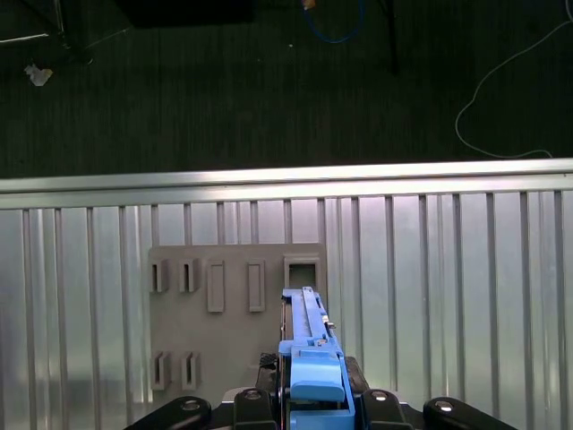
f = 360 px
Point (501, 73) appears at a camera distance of 123.4 cm.
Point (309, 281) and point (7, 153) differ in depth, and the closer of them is point (309, 281).
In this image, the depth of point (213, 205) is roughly 42.1 cm.
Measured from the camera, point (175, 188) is 42.0 cm away.
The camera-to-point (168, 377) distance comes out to 40.3 cm.
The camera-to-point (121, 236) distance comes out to 42.2 cm.
